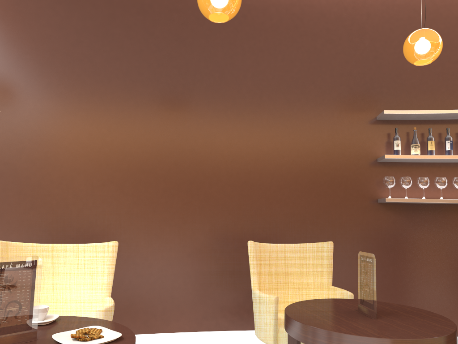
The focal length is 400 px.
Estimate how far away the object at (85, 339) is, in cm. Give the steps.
Opposite edges: (78, 340), (92, 339)
Real size ≈ 5.7 cm
Size in the image = √((92 - 78)² + (340 - 339)²) = 14 px
Distance from the camera = focal length · real size / size in the image = 400 · 5.7 / 14 = 162.9 cm
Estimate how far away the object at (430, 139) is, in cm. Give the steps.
Opposite edges: (429, 128), (431, 155)
Real size ≈ 27.1 cm
Size in the image = √((431 - 429)² + (155 - 128)²) = 27 px
Distance from the camera = focal length · real size / size in the image = 400 · 27.1 / 27 = 401.5 cm
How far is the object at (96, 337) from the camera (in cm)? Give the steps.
Opposite edges: (87, 337), (103, 336)
Real size ≈ 6.5 cm
Size in the image = √((103 - 87)² + (337 - 336)²) = 16 px
Distance from the camera = focal length · real size / size in the image = 400 · 6.5 / 16 = 162.5 cm
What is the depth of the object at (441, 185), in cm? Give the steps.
Opposite edges: (441, 176), (441, 199)
Real size ≈ 22.4 cm
Size in the image = 199 - 176 = 23 px
Distance from the camera = focal length · real size / size in the image = 400 · 22.4 / 23 = 389.6 cm
